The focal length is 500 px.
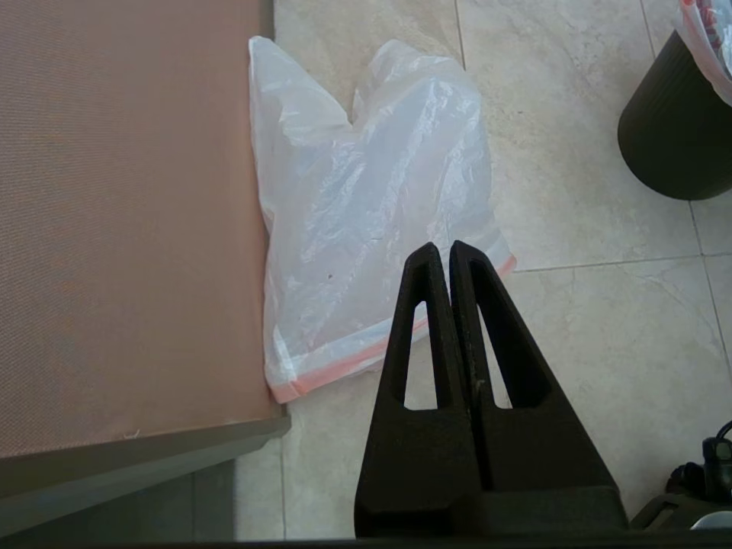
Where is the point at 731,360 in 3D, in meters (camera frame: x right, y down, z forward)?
(0.500, 0.117, 0.638)

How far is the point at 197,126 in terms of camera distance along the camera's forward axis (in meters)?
0.462

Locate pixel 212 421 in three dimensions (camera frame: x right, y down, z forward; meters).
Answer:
(-0.130, 0.125, 0.432)

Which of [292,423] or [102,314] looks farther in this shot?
[292,423]

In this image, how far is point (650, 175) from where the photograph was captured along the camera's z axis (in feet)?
2.280

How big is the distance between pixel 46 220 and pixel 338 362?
0.351 meters

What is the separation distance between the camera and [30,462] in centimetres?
24.4

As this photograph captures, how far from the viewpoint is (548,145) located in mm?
741

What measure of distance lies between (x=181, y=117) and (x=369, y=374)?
410mm

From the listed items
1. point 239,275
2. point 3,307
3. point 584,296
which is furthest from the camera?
point 584,296

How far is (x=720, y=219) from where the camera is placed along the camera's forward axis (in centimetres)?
68.9

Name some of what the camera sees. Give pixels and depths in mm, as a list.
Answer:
- bin (685,148): 603 mm

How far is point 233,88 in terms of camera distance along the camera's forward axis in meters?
0.585

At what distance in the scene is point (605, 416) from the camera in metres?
0.636

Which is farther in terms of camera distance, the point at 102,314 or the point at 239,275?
the point at 239,275

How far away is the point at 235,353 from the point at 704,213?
676mm

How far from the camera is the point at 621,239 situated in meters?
0.693

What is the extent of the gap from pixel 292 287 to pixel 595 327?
41.5 centimetres
